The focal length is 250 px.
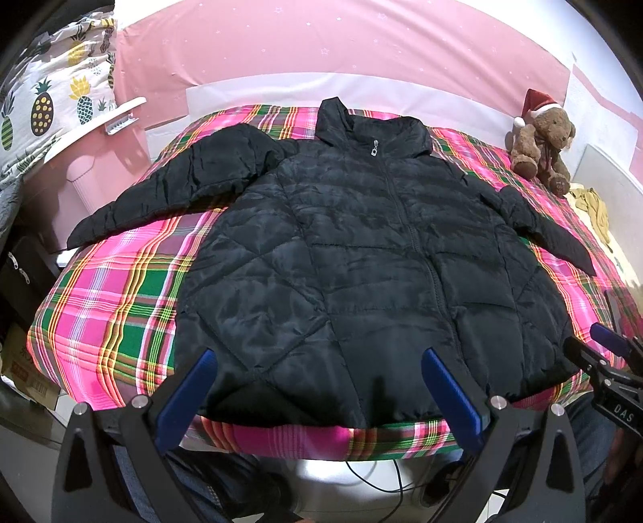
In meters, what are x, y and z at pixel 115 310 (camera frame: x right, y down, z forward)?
(-0.239, 0.040, 0.218)

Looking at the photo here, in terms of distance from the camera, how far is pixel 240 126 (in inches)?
14.84

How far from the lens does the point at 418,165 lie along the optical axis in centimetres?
44.7

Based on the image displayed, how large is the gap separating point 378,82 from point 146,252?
3.048ft

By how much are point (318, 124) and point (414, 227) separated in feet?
1.256

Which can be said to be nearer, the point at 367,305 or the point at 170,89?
the point at 367,305

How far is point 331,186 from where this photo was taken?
0.351m

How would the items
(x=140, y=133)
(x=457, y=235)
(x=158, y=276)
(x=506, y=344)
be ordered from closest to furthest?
(x=506, y=344), (x=158, y=276), (x=457, y=235), (x=140, y=133)

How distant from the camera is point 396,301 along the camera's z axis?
22.1 cm

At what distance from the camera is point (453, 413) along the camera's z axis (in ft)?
0.237

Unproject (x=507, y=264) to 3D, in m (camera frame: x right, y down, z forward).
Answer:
(0.269, -0.018, 0.276)

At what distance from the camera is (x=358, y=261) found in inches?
10.04

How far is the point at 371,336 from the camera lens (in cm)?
19.7

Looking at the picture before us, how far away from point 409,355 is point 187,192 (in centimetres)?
36.0

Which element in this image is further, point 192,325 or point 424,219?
point 424,219

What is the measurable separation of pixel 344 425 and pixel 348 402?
0.72 inches

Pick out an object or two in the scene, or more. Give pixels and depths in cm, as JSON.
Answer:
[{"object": "plaid bedspread", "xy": [117, 306], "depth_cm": 22.3}]

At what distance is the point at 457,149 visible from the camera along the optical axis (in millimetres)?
677
